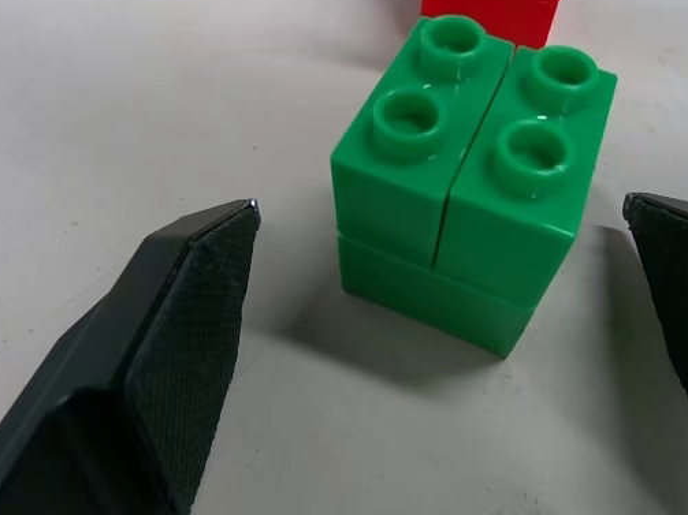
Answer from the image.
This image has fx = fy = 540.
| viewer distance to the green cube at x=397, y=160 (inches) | 2.7 |
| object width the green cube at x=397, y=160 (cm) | 1.5 |
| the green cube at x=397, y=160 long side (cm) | 3.7 |
